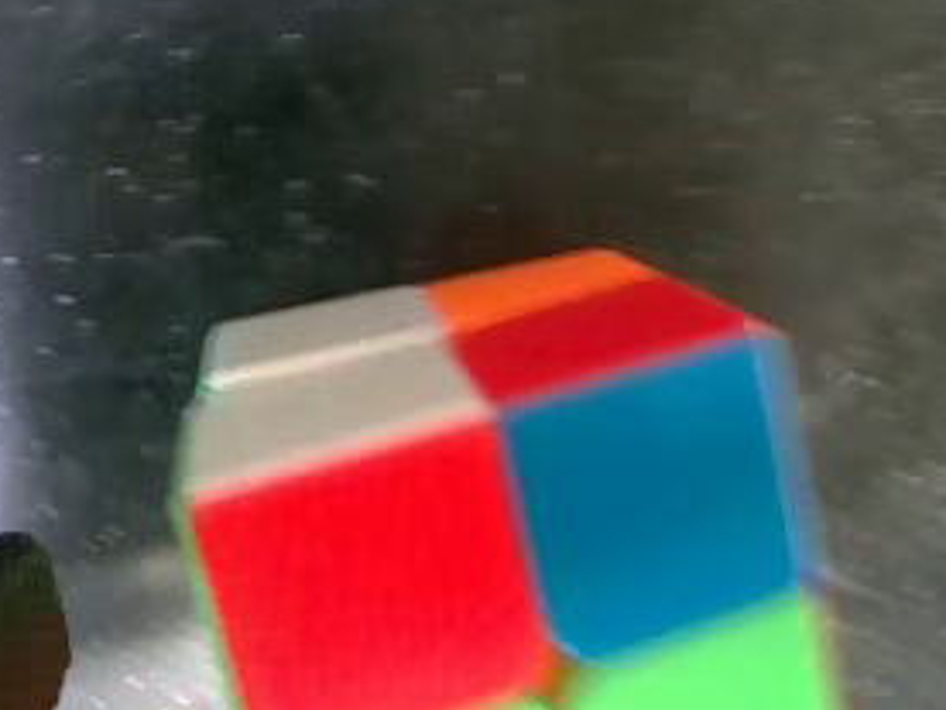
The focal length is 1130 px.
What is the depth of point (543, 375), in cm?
9.8
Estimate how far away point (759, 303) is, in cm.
15.2
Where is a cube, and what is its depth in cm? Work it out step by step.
Location: (498, 512)
Edge pixels: (214, 620), (810, 526)
Span in the image = sqrt((810 - 214)^2 + (620 - 526)^2) = 603 px
Actual span ≈ 5.2 cm
Distance = focal length * actual span / span in the image = 1130 * 5.2 / 603 = 9.7 cm
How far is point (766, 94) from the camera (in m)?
0.15
